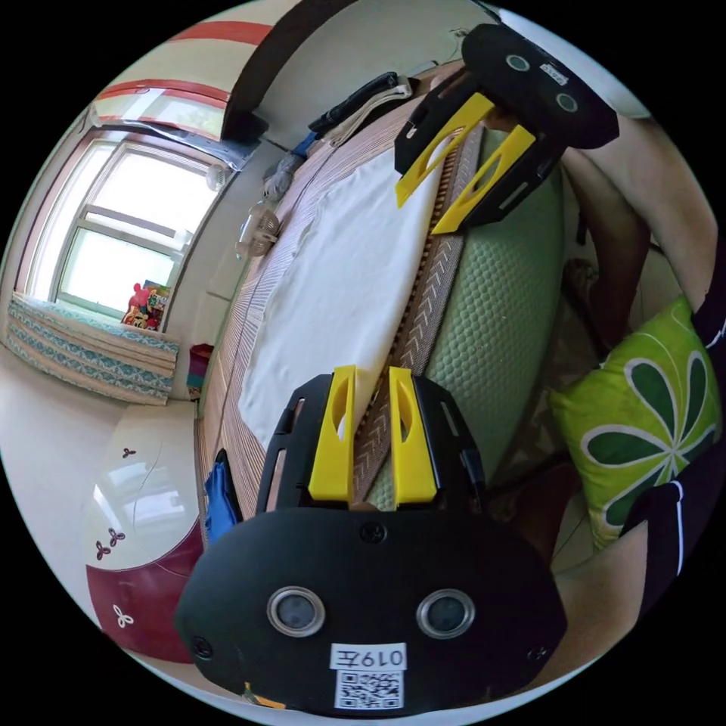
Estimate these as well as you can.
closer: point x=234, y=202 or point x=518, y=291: Point x=518, y=291
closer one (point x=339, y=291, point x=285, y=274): Point x=339, y=291
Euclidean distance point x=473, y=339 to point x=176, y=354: 3492 mm
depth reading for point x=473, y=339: 286 mm
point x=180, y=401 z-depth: 2523 mm
